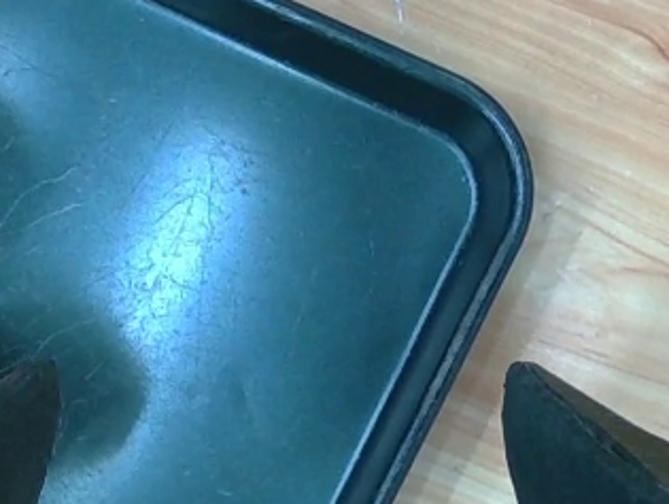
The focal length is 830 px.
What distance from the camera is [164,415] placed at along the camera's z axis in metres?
0.285

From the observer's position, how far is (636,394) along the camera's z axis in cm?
26.6

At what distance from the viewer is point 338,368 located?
277mm

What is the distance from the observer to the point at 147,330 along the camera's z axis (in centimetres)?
28.6

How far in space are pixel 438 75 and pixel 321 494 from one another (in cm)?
14.2

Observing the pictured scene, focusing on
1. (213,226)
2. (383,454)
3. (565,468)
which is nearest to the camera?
(565,468)

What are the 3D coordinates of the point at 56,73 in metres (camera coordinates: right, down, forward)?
(-0.098, -0.063, 0.289)

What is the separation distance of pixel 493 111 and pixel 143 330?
0.138 metres

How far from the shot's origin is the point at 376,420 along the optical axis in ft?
0.900

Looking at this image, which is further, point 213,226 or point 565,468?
point 213,226

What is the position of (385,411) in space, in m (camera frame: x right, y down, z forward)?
(0.017, 0.053, 0.273)

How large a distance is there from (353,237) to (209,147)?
58mm

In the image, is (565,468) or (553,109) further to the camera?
(553,109)

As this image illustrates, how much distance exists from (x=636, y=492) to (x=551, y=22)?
208 mm

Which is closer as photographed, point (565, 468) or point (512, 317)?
point (565, 468)

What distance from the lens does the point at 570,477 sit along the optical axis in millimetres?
113

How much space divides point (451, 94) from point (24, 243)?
15.7cm

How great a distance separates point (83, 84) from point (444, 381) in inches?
6.31

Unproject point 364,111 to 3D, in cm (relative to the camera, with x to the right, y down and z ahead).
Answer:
(1.0, -4.6, 27.6)

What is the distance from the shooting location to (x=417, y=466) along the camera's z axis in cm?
27.5

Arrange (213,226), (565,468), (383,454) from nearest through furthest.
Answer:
1. (565,468)
2. (383,454)
3. (213,226)

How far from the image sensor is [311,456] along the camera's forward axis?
0.278 m

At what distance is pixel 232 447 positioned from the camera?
0.925 feet
